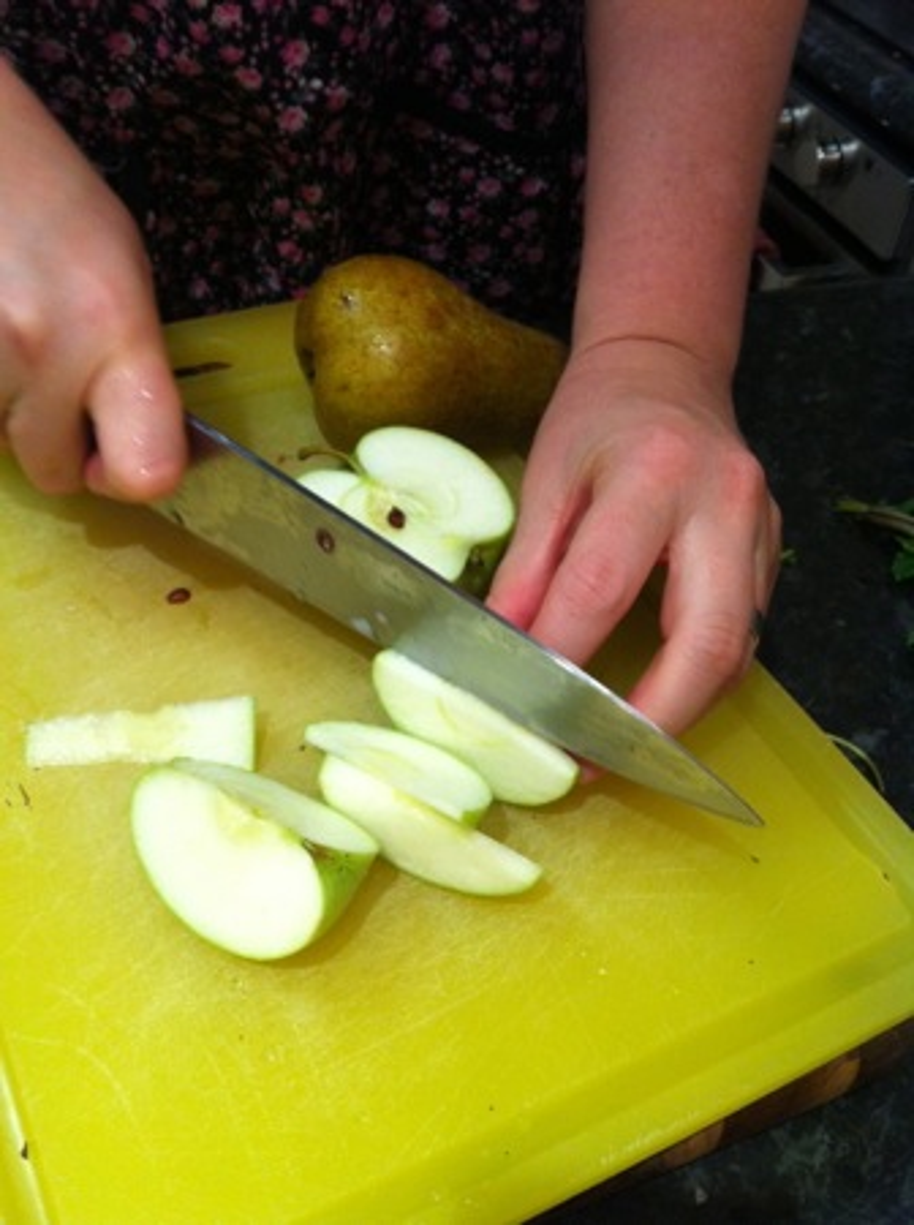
> What's the depth to the knife near <422, 616>? Use a full sentence.
The z-distance from the camera to the knife near <422, 616> is 58.0 centimeters.
> Compute the norm of the vector from the apple slice near <246, 856> to the knife near <422, 616>. Use a full sentence.
The distance from the apple slice near <246, 856> to the knife near <422, 616> is 8.8 centimeters.
> wondering how long the apple peel near <148, 736> is
Use a full sentence.
The estimate for the length of the apple peel near <148, 736> is 6.7 centimeters.
